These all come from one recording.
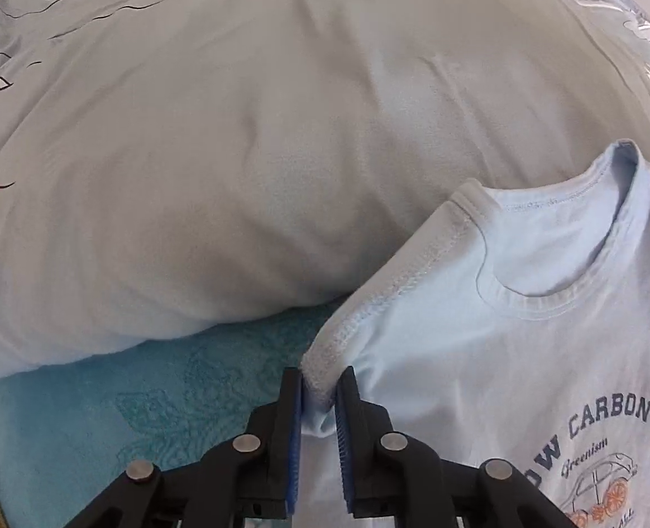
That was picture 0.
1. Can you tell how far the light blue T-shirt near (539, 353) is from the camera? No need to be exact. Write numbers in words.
Fifteen centimetres
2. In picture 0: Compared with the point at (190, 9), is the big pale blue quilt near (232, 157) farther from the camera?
No
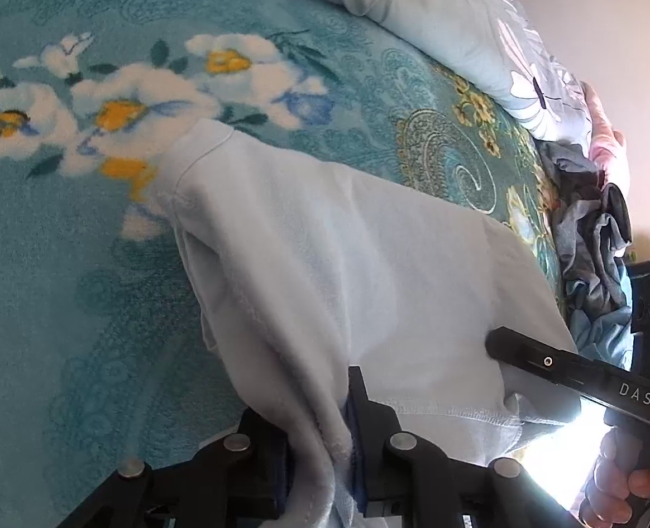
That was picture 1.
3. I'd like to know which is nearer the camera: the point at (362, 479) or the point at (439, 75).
The point at (362, 479)
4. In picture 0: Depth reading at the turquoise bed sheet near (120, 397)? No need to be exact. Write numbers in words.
Fourteen centimetres
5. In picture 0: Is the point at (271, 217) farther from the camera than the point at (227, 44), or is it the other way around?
The point at (227, 44)
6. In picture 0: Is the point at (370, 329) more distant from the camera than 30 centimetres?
No
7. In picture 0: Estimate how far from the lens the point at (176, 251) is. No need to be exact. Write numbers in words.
Twelve centimetres
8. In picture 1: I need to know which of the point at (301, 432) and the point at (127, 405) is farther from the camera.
The point at (127, 405)
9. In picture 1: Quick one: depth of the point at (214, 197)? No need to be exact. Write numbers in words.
Nine centimetres
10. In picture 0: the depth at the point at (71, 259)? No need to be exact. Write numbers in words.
Twelve centimetres
